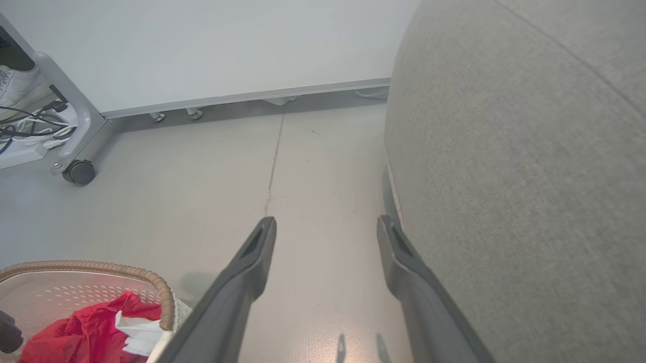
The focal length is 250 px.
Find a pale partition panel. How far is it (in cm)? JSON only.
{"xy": [201, 50], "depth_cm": 49.8}
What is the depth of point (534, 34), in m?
0.111
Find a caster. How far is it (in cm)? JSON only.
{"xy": [79, 172], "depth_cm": 53.8}
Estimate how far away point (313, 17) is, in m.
0.461
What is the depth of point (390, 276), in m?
0.087
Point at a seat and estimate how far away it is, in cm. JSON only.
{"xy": [529, 176], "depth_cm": 10.0}
